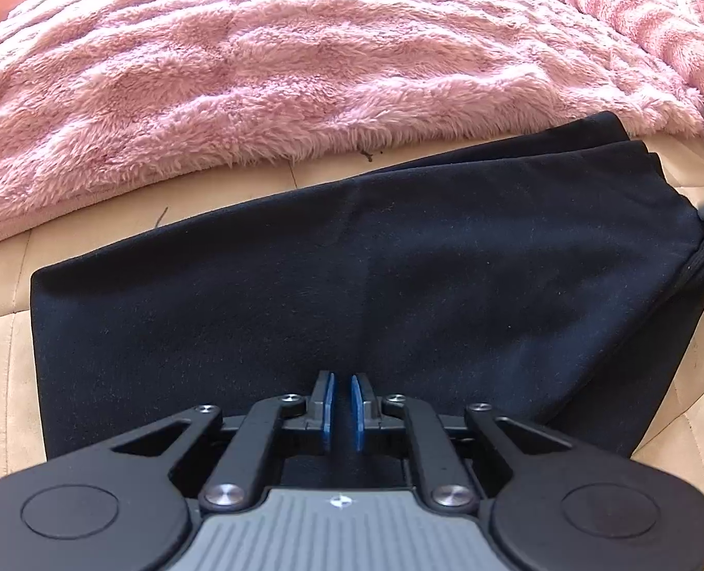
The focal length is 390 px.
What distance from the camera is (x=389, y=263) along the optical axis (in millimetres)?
181

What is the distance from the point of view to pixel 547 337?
17.1 centimetres

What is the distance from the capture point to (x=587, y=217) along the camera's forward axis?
0.688ft

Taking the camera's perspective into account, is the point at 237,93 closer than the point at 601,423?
No

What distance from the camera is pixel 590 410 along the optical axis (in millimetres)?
158

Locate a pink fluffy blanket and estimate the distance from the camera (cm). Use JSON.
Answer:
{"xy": [260, 61], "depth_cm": 23.9}

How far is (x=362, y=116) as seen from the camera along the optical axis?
23.1cm

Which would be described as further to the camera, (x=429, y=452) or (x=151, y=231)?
(x=151, y=231)

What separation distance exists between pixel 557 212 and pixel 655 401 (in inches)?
5.06

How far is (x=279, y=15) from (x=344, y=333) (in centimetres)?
27.4

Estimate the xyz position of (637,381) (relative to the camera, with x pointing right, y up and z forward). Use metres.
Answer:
(0.158, -0.052, 0.163)

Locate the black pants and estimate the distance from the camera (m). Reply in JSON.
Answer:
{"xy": [364, 277], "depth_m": 0.178}

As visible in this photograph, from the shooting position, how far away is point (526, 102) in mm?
263

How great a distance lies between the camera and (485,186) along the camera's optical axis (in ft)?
0.677

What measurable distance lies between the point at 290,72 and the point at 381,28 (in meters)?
0.107

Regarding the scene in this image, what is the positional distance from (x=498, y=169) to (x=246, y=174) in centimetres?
15.6

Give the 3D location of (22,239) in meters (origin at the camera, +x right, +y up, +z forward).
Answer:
(-0.233, 0.034, 0.196)

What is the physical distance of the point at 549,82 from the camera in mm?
272

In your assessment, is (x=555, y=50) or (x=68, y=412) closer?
(x=68, y=412)
